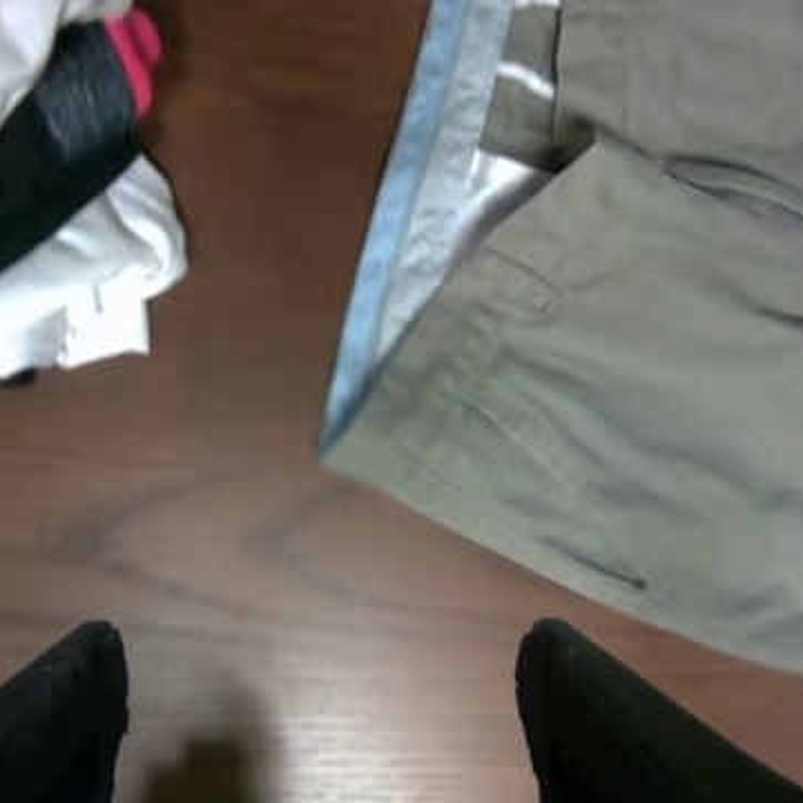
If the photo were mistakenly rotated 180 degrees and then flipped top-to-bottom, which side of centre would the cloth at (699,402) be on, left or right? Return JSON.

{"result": "left"}

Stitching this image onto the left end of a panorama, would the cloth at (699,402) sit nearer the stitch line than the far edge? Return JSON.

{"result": "yes"}

